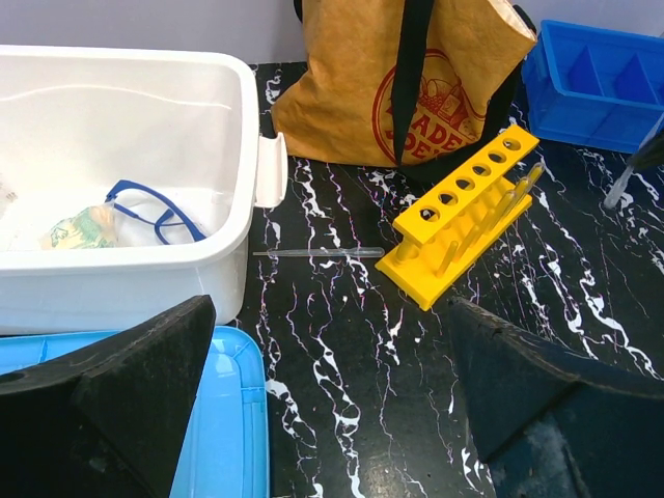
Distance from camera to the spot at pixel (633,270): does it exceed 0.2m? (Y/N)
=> Y.
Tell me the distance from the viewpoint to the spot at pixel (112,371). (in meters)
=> Roughly 0.082m.
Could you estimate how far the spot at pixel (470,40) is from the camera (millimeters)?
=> Roughly 374mm.
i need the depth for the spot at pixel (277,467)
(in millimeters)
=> Roughly 361mm.
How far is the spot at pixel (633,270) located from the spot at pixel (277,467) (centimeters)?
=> Roughly 48.7cm.
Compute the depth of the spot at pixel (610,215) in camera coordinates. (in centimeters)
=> Roughly 55.4cm.
